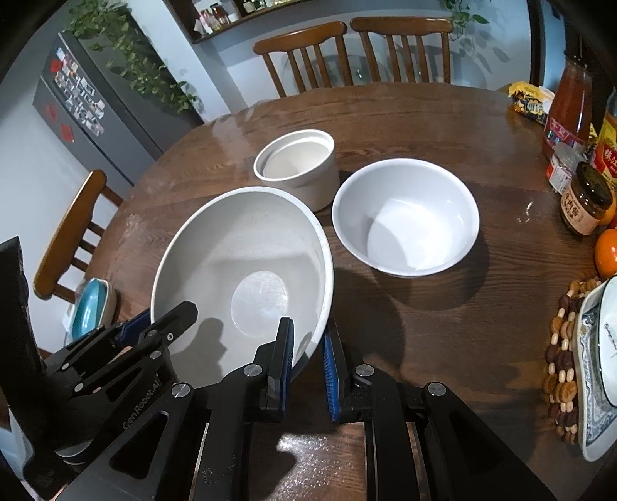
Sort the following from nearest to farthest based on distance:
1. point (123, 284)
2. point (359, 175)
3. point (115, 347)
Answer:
1. point (115, 347)
2. point (359, 175)
3. point (123, 284)

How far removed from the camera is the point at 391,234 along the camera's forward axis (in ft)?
0.684

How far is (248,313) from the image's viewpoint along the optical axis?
176 millimetres

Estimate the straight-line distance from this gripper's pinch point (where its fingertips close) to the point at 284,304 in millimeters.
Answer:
43

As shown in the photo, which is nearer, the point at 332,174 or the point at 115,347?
the point at 115,347

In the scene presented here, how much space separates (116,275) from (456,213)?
1.724 ft

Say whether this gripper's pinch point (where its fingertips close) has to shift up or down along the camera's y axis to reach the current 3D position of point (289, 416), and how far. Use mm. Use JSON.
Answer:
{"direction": "down", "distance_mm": 86}

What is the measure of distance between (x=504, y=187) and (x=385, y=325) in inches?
8.49

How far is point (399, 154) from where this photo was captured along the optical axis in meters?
0.261

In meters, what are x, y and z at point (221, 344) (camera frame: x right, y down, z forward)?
(-0.064, 0.061, 0.165)

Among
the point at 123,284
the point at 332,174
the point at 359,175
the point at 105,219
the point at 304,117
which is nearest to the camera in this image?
the point at 359,175

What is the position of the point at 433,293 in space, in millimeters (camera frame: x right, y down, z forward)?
(105, 25, 175)

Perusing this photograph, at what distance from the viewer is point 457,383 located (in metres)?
0.136

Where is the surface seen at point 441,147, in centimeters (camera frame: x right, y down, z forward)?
(17.7, -15.2, 24.8)

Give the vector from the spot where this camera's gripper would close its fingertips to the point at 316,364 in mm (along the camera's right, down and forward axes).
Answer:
(7, 44, 50)

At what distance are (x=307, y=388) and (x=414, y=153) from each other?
0.286 m

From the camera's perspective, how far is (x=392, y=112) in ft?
1.034

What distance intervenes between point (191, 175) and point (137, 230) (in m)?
0.157

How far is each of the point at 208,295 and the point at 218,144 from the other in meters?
0.399

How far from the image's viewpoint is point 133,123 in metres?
0.832

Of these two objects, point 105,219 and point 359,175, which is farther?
point 105,219

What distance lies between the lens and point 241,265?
184 mm

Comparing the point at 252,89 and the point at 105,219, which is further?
the point at 105,219

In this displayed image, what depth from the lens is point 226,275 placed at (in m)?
0.185

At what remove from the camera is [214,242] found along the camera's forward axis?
18.2 cm

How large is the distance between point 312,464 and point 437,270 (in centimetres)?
17.1

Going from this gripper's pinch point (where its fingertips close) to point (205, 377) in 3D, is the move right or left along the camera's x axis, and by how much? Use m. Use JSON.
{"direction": "left", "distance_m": 0.074}
